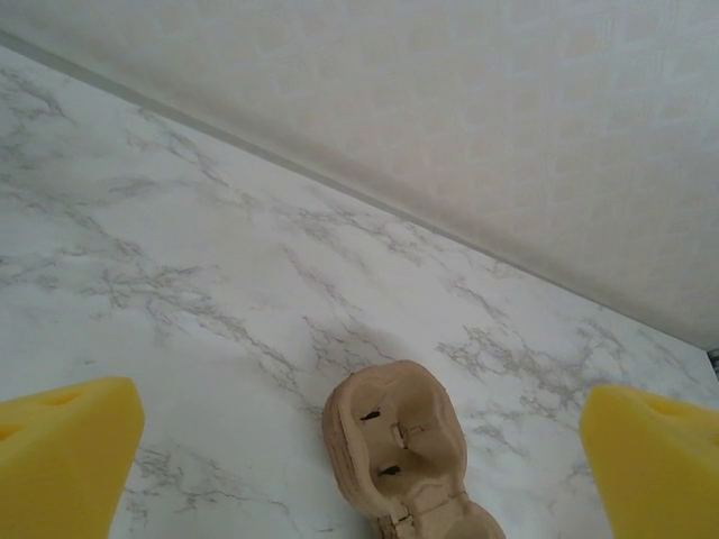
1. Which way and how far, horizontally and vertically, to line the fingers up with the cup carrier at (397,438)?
Right 2.8 centimeters, down 23.2 centimeters.
